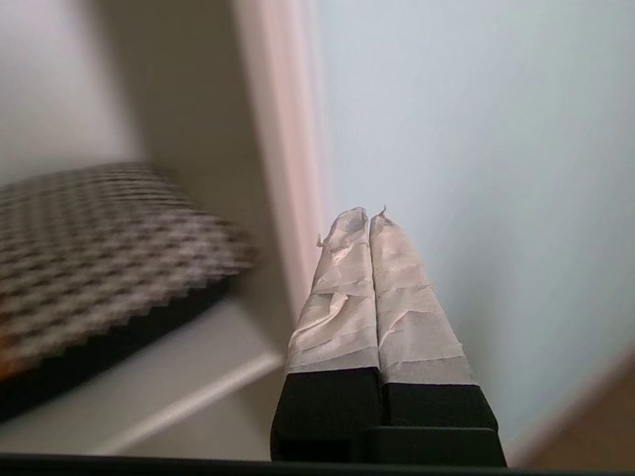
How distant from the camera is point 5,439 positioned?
0.45 metres

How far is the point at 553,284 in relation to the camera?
60.5cm

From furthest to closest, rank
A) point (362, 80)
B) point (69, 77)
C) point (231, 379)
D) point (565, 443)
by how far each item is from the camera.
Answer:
point (565, 443) > point (69, 77) > point (231, 379) > point (362, 80)

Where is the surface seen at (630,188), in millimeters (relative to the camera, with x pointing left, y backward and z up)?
(-446, -598, 71)

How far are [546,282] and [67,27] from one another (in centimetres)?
76.5

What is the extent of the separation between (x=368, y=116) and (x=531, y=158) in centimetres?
21.7

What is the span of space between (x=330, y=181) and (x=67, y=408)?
1.315 ft

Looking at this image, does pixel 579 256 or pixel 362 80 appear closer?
pixel 362 80

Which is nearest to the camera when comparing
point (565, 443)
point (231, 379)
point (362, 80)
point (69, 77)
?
point (362, 80)

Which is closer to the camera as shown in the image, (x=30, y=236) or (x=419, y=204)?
(x=419, y=204)

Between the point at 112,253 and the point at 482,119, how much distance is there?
0.41m

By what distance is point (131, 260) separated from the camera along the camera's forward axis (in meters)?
0.47

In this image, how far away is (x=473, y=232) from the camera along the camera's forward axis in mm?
430

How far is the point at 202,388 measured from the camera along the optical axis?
0.48 m

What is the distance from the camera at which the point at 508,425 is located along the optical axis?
2.575ft

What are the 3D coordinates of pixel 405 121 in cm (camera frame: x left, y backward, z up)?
(-6.5, -31.4, 8.5)

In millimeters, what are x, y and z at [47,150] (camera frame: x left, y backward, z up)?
(427, -688, 139)

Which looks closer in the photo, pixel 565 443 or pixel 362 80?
pixel 362 80

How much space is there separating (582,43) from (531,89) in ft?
0.24

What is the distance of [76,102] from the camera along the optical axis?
0.68 m

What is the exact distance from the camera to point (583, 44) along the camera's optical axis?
387 millimetres

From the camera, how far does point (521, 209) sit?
0.46 meters

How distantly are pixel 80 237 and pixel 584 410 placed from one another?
1081 millimetres
